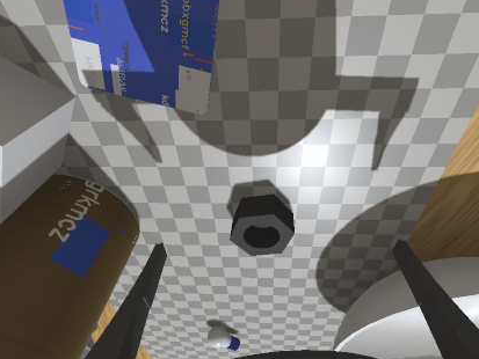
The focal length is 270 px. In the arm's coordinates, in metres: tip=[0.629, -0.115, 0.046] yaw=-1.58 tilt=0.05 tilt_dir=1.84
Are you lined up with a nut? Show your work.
Nut: pixel (258, 235)
Spot straight below the gripper: (278, 194)
Error right in the image: about -0.012 m
Error up in the image: about -0.027 m
Image right, in the arm's axes = (cos(yaw), sin(yaw)) = (cos(-1.58), sin(-1.58)) = (-0.009, -1.000)
Image up, in the arm's axes = (-sin(yaw), cos(yaw)) = (1.000, -0.009)
Move = error right * image right + error up * image up = -0.012 * (-0.009, -1.000) + (-0.027) * (1.000, -0.009) = (-0.027, 0.012) m
Target = tip + move = (0.629, -0.115) + (-0.027, 0.012) = (0.602, -0.103) m
Length of the move = sqrt((-0.027)^2 + 0.012^2) = 0.030 m
Lined up (within 0.02 m)? 0.030 >= 0.02, so no
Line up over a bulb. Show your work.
Bulb: pixel (223, 338)
Spot straight below the gripper: (278, 194)
Error right in the image: about -0.045 m
Error up in the image: about -0.163 m
Image right, in the arm's axes = (cos(yaw), sin(yaw)) = (cos(-1.58), sin(-1.58)) = (-0.009, -1.000)
Image up, in the arm's axes = (-sin(yaw), cos(yaw)) = (1.000, -0.009)
Move = error right * image right + error up * image up = -0.045 * (-0.009, -1.000) + (-0.163) * (1.000, -0.009) = (-0.163, 0.046) m
Target = tip + move = (0.629, -0.115) + (-0.163, 0.046) = (0.466, -0.069) m
Length of the move = sqrt((-0.163)^2 + 0.046^2) = 0.169 m
Already lined up (within 0.02 m)? 0.169 >= 0.02, so no
